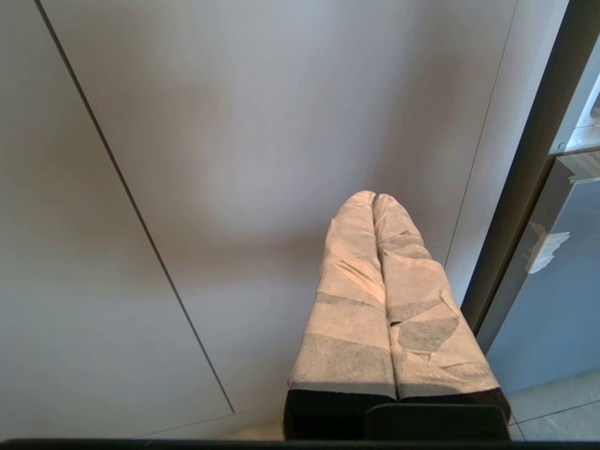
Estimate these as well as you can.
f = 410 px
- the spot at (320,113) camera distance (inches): 18.1
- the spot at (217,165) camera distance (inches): 19.0
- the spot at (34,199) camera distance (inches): 18.6
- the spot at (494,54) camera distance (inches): 17.7
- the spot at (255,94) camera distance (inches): 17.0
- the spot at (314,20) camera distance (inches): 15.4
